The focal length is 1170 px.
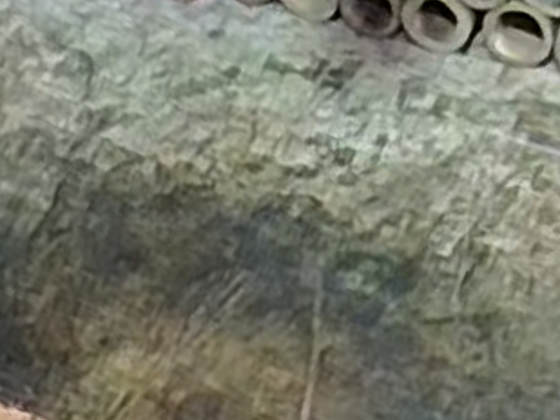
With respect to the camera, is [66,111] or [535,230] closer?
[535,230]

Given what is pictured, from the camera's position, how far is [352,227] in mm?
771

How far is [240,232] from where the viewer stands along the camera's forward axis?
77.6cm

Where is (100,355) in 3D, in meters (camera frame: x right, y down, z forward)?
(-0.108, 0.088, 0.709)

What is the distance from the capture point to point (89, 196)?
0.82 metres

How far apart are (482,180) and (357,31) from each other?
0.645 ft

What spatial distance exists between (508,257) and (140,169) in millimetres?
268

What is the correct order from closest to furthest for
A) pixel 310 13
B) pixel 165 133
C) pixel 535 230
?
pixel 535 230 < pixel 165 133 < pixel 310 13

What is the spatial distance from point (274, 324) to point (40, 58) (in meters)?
0.35

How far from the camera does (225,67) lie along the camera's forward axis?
910mm

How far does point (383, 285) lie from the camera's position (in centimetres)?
72.9

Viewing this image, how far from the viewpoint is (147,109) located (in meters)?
0.89

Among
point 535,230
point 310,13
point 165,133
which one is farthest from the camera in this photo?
point 310,13

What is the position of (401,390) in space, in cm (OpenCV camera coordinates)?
(7.0, 10.4, 66.4)

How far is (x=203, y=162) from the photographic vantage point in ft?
2.73

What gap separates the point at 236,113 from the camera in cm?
87.1

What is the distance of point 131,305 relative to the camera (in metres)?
0.74

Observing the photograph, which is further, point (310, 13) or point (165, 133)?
point (310, 13)

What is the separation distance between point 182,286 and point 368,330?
125 mm

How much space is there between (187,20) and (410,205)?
282 mm

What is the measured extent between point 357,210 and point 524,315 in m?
0.14

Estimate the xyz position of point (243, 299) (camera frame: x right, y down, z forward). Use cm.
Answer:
(-2.2, 5.6, 73.0)
